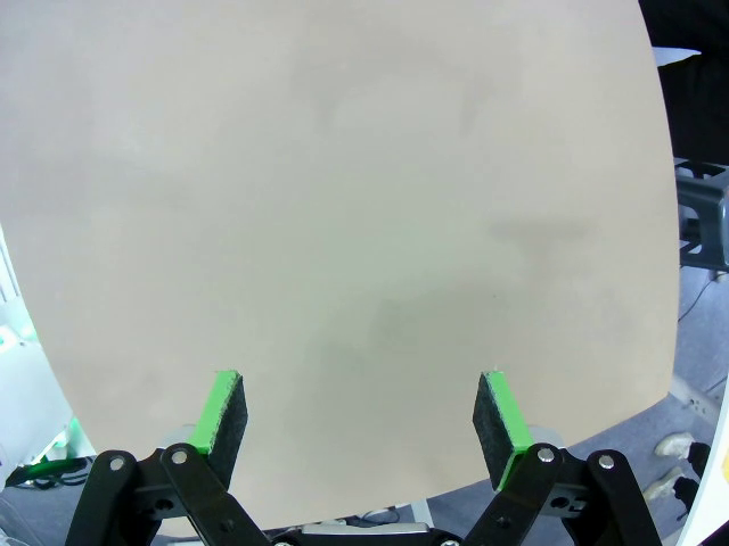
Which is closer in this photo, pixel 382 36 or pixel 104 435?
pixel 382 36

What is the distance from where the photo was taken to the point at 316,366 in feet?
1.020

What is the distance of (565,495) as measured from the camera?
8.3 centimetres

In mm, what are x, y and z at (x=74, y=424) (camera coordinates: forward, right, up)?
(450, -411, -201)

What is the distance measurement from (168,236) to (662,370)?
48.6cm

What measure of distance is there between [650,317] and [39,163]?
56.2cm

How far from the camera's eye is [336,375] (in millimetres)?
315

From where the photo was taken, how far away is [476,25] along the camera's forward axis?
25.5cm

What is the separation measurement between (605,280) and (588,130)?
0.426 ft

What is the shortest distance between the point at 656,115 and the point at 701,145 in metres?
0.362

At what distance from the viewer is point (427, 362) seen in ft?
1.050

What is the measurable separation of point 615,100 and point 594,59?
39 millimetres

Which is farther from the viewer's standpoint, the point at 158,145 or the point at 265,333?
the point at 265,333

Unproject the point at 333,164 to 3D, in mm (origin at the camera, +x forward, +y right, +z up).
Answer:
(273, -23, 80)

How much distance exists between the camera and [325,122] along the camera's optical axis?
0.265 metres

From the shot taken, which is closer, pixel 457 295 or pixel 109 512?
pixel 109 512

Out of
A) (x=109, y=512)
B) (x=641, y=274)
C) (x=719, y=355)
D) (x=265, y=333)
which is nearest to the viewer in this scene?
(x=109, y=512)

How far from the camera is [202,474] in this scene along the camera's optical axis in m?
0.080

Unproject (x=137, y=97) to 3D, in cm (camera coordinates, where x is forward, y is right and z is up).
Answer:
(24.3, -16.6, 13.3)

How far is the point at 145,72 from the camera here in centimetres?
23.9

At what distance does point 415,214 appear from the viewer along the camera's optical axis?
0.288m

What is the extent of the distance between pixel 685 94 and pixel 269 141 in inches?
25.02

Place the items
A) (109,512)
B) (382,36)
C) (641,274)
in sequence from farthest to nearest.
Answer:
(641,274) → (382,36) → (109,512)
